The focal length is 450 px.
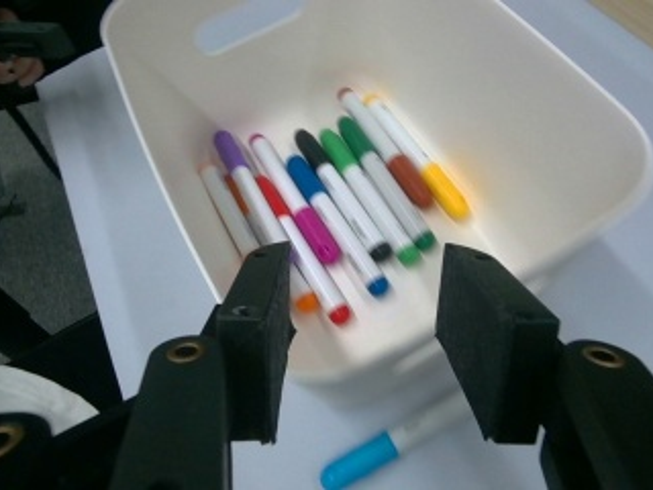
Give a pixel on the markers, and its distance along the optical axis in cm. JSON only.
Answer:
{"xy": [329, 215], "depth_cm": 31.9}

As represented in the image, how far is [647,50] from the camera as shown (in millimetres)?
376

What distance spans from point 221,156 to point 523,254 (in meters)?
0.232

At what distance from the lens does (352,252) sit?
12.02 inches

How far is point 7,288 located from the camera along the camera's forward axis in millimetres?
1168

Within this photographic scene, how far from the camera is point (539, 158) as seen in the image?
24.1 centimetres

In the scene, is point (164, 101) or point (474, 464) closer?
point (474, 464)

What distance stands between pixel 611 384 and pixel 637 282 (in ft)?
0.933

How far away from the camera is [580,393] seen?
6.1 cm

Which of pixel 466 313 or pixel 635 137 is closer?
pixel 466 313

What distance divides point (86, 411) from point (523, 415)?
1.386 feet

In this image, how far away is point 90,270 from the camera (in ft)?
1.146

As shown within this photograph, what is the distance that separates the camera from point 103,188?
384 mm

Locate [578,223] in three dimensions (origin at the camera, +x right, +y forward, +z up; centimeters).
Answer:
(13.1, 23.0, 1.1)

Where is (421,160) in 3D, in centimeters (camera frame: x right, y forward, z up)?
(7.0, 33.1, 6.3)

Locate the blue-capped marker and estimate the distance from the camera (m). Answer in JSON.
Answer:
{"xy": [370, 460], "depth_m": 0.253}

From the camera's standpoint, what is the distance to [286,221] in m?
0.320

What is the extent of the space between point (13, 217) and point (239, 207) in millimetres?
1274

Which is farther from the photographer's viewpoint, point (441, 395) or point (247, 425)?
point (441, 395)
